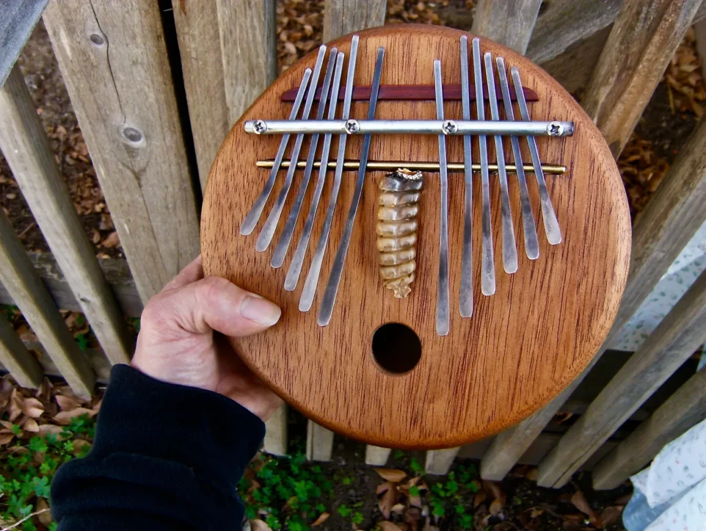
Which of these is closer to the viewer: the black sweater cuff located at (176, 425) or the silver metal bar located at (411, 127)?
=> silver metal bar
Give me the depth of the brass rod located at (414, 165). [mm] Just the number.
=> 408
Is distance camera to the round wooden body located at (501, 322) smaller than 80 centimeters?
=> yes
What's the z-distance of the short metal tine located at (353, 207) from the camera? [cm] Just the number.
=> 40.4
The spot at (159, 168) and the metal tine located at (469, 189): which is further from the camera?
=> spot at (159, 168)
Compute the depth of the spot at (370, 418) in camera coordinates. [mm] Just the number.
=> 426
